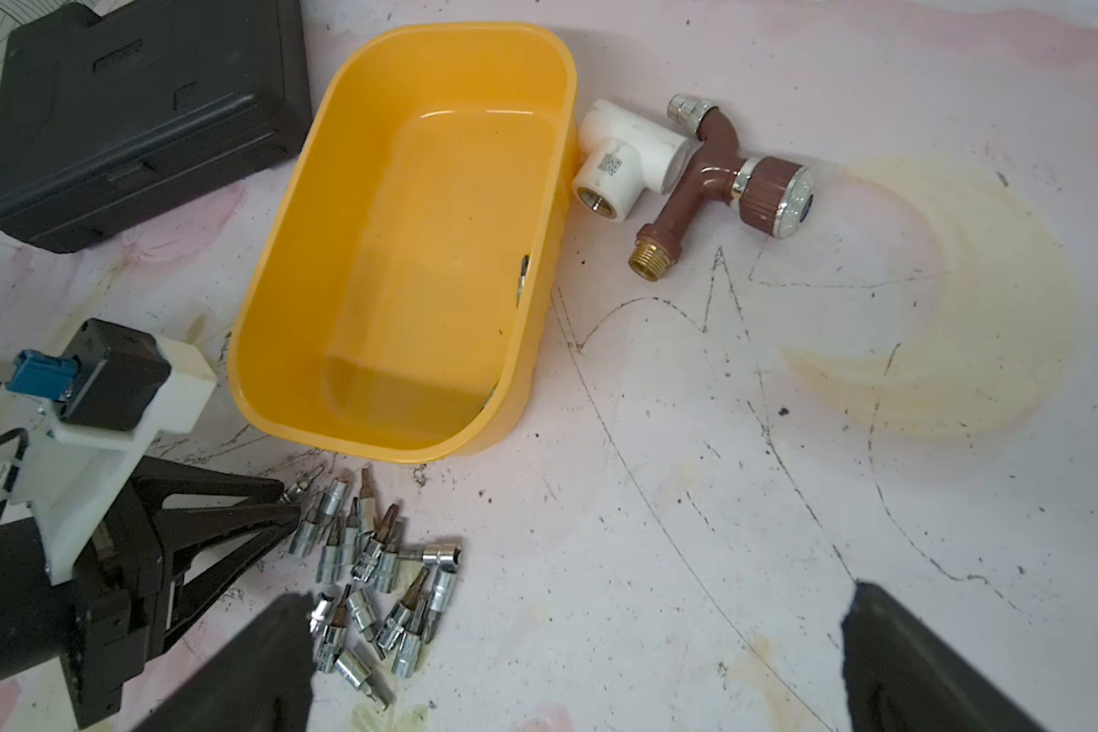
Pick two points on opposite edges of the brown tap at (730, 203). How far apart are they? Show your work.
Real size ≈ 7.1 cm
Edge pixels: (674, 189), (802, 221)
Apparent size = √((802 - 674)² + (221 - 189)²) = 132 px
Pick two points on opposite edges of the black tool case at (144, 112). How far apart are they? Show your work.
Real size ≈ 15.4 cm
Edge pixels: (102, 17), (184, 202)
Apparent size = √((184 - 102)² + (202 - 17)²) = 202 px
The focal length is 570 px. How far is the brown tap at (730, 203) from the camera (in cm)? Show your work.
Distance from the camera = focal length × real size / apparent size = 570 × 7.1 / 132 = 30.7 cm
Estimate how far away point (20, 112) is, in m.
0.42
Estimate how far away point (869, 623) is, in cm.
8.7
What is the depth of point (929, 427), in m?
0.28
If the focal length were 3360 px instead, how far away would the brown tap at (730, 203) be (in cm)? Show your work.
Distance from the camera = focal length × real size / apparent size = 3360 × 7.1 / 132 = 180.7 cm
